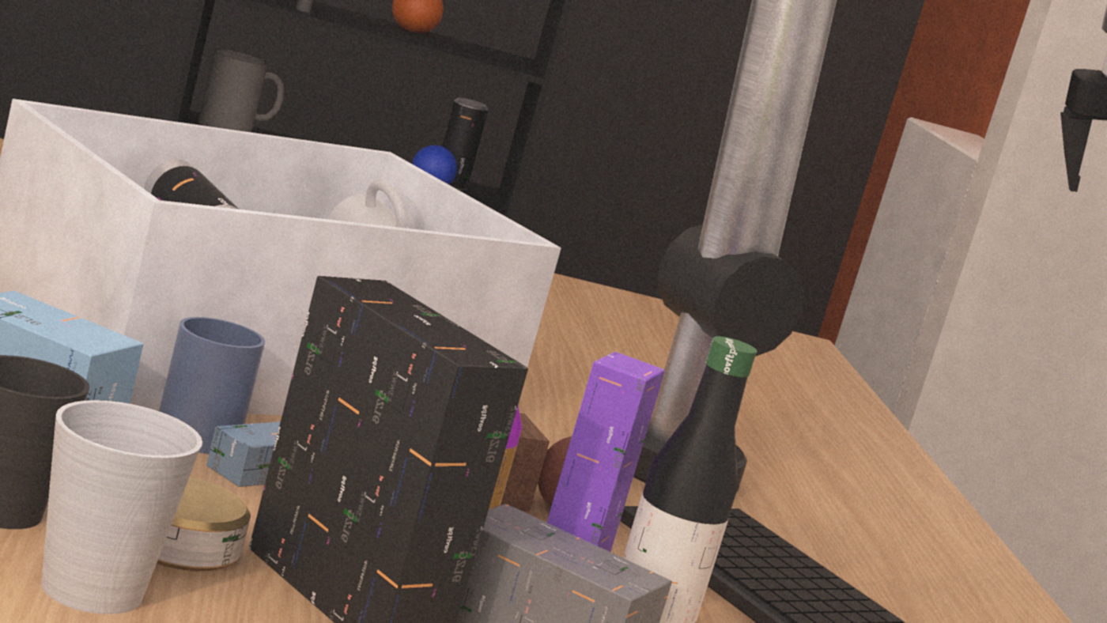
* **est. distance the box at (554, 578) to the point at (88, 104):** 3.12 meters
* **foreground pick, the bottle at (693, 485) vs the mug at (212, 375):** The bottle
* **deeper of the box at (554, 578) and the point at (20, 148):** The point at (20, 148)
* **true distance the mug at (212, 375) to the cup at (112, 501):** 0.33 meters
